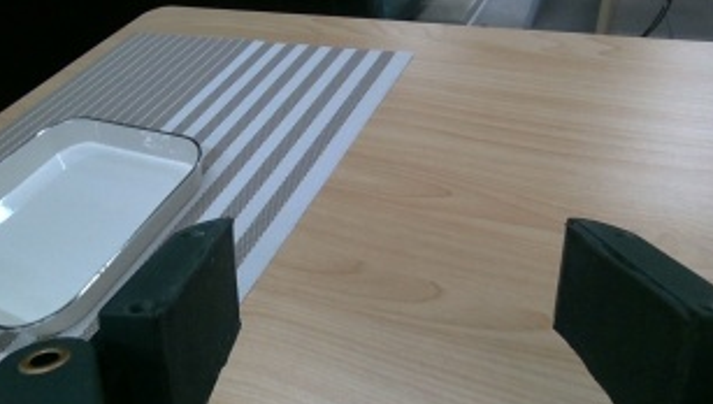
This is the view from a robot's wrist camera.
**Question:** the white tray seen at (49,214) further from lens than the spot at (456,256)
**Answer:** Yes.

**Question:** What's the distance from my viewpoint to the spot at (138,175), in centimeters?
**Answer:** Around 33.7 centimeters.

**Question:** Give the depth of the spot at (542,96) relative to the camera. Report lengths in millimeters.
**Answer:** Around 326 millimeters.

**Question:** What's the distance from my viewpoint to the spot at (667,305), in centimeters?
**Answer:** Around 7.1 centimeters.

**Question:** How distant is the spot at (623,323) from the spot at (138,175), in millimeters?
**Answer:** Around 321 millimeters.

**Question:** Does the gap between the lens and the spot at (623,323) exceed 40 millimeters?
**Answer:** Yes.

